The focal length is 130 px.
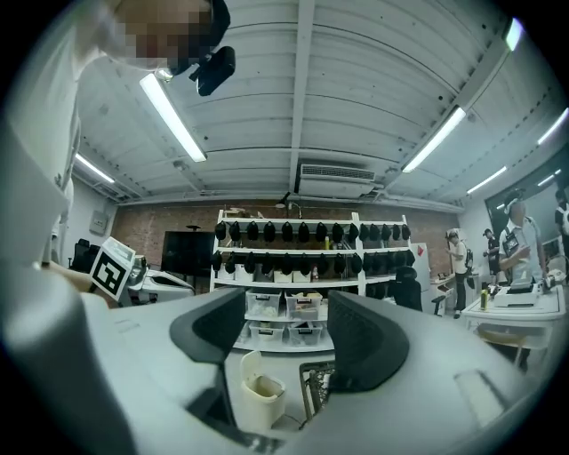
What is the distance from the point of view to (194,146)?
49.79 inches

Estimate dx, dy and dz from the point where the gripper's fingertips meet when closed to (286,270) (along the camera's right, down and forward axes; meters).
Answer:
(-0.009, 0.477, 1.468)

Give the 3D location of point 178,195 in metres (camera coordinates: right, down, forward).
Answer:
(-2.599, -0.734, 2.613)

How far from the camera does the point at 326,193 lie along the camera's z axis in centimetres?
238.5

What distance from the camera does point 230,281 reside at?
1570 mm

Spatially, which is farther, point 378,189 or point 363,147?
point 378,189

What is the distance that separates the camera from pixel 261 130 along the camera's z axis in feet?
4.951

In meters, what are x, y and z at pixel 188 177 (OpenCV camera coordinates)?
(-1.977, -0.982, 2.201)

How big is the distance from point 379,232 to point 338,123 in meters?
1.552

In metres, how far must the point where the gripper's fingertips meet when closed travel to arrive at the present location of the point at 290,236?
1.606

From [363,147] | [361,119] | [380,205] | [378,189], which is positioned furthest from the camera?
[380,205]

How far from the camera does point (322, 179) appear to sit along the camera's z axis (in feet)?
6.850

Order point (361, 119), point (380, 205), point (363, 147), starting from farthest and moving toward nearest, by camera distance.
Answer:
1. point (380, 205)
2. point (363, 147)
3. point (361, 119)

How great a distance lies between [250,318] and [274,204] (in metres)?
1.968

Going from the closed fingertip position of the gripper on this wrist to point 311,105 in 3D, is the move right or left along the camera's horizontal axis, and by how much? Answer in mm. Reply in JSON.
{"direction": "right", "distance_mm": 267}

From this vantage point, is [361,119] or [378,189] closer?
[361,119]

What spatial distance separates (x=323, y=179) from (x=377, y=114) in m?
1.215

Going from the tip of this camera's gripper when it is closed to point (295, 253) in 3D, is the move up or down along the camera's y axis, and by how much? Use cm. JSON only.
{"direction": "down", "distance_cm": 28.5}

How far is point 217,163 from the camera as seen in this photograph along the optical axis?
2.103 metres

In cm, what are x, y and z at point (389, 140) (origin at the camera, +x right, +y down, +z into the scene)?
(144.0, -122.1, 143.1)

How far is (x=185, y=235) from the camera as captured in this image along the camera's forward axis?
1.962m

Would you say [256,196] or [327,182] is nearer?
[327,182]

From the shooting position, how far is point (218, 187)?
2.882 metres

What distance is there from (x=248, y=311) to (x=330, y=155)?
250.1 centimetres

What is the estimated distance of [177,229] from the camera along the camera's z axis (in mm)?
2478

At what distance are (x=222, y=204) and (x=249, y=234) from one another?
1.411 metres

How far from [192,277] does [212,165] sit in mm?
2020
